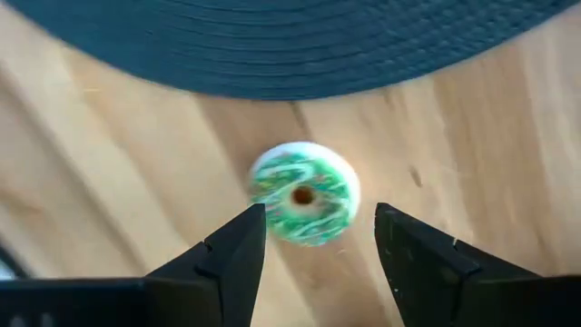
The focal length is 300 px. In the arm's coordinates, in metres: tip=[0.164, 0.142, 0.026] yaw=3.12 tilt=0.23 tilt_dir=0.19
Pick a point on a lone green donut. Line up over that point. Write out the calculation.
Lone green donut: at (304, 193)
Where the gripper would land: (331, 190)
Gap right in the image ≈ -0.013 m
Gap up in the image ≈ -0.005 m
Image right, in the arm's axes = (cos(yaw), sin(yaw)) = (cos(3.12), sin(3.12)) = (-1.000, 0.022)
Image up, in the arm's axes = (-sin(yaw), cos(yaw)) = (-0.022, -1.000)
Move = gap right * image right + gap up * image up = -0.013 * (-1.000, 0.022) + (-0.005) * (-0.022, -1.000) = (0.013, 0.005) m
Target = tip + move = (0.164, 0.142) + (0.013, 0.005) = (0.177, 0.147) m
Length of the move = sqrt(0.013^2 + 0.005^2) = 0.014 m
Lined up already (within 0.02 m)? 0.014 < 0.02, so yes
